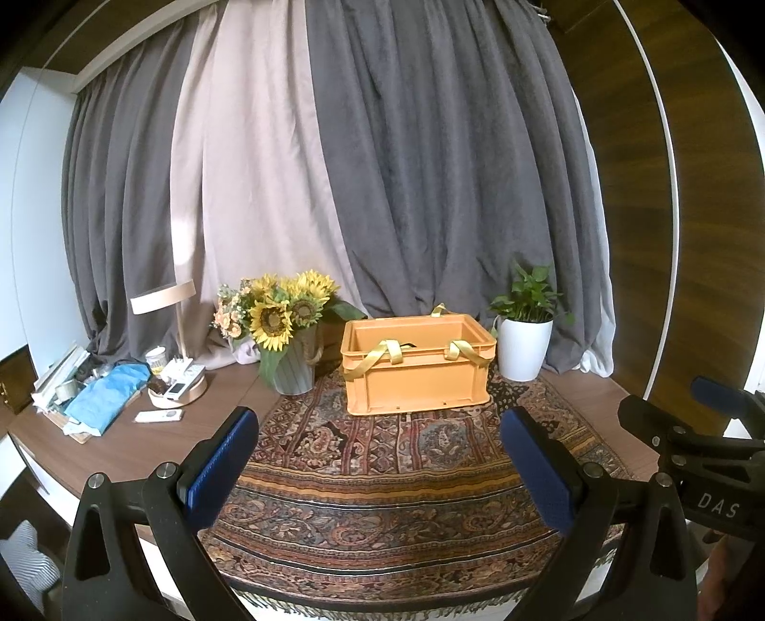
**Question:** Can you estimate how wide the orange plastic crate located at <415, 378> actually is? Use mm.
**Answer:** 292 millimeters.

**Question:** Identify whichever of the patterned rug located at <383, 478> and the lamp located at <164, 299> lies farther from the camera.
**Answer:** The lamp.

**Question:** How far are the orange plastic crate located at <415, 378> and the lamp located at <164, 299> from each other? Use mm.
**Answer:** 572 millimeters.

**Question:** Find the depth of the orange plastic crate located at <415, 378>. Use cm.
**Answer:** 55.1 centimeters.

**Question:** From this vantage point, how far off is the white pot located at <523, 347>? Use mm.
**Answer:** 614 millimeters.

